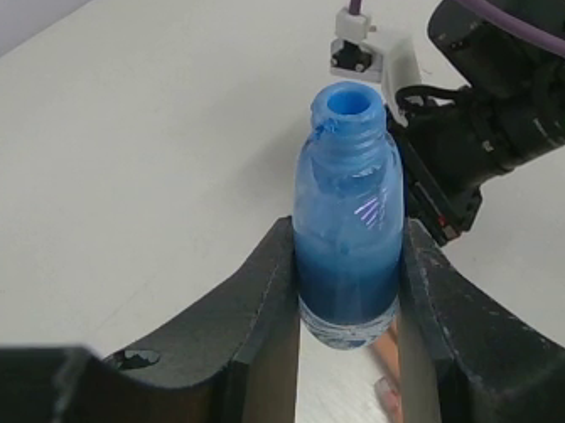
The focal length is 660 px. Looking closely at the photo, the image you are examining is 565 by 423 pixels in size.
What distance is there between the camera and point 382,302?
4.80 inches

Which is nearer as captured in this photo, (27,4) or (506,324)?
(506,324)

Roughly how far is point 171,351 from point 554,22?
0.33 meters

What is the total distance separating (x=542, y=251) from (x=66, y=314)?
1.316 feet

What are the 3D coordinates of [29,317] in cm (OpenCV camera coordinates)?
(-19.0, 7.9, 53.1)

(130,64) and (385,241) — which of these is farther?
(130,64)

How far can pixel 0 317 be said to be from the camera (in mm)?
530

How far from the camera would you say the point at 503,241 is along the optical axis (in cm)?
57.9

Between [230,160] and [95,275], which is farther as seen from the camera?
[230,160]

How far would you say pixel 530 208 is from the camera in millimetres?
594

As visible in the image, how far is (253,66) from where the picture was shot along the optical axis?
2.081 ft

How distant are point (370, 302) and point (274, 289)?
23 millimetres

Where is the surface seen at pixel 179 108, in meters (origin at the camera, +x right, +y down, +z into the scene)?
(-0.092, -0.094, 0.611)

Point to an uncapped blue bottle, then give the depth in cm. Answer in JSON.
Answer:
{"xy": [349, 221], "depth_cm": 10.8}

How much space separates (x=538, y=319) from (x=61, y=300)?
389 mm

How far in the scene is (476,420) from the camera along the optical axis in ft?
0.17

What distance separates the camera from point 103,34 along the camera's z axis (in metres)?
0.64

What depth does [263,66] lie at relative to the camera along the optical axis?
2.083ft
